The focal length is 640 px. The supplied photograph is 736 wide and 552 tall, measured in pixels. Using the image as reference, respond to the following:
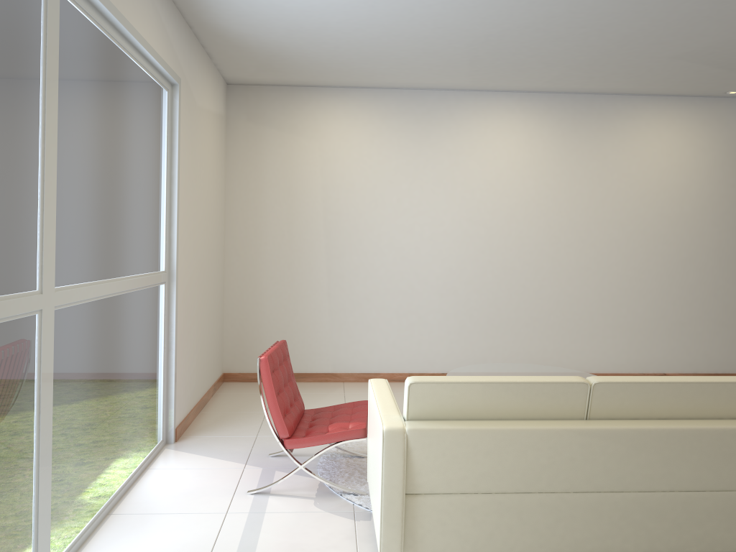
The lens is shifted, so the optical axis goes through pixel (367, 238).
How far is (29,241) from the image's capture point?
2551mm

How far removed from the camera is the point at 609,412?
2727 millimetres

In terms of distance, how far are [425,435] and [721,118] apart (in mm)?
6250

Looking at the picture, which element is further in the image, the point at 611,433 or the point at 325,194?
the point at 325,194

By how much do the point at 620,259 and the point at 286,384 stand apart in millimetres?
4514

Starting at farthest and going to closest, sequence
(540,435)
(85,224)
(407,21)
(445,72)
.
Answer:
1. (445,72)
2. (407,21)
3. (85,224)
4. (540,435)

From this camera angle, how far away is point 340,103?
22.6ft

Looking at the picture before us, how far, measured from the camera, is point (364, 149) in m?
6.90

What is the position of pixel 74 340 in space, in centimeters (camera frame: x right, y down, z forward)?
(-139, 48, 301)

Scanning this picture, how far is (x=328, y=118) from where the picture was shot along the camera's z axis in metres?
6.88

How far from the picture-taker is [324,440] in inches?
148

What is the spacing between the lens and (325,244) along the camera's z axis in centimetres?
687

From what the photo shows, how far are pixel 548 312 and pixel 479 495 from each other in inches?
181

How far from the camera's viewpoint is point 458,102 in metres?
6.96

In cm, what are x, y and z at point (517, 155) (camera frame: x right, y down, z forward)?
(164, -91, 699)

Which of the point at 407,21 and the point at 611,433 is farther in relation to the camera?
the point at 407,21

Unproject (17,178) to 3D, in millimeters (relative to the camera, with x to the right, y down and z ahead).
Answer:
(-1348, -230, 2447)

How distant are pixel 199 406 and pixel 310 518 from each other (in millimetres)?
2391

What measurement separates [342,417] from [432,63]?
11.4ft

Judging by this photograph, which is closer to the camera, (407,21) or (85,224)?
(85,224)

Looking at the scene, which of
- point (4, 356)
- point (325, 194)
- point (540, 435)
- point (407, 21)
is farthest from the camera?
point (325, 194)

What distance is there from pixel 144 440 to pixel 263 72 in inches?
147

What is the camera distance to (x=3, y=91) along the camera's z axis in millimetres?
2331
